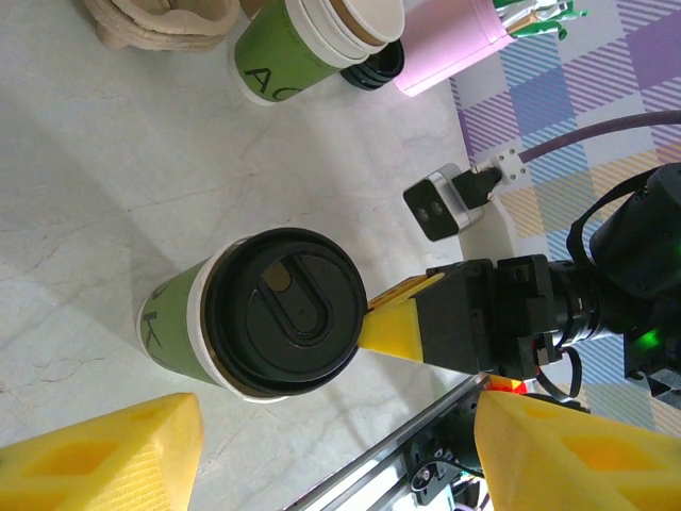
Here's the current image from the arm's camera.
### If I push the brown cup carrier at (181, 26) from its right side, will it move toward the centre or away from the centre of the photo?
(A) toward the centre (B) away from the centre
B

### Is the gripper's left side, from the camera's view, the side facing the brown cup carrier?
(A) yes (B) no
A

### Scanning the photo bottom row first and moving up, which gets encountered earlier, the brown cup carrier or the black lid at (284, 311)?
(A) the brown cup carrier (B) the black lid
B

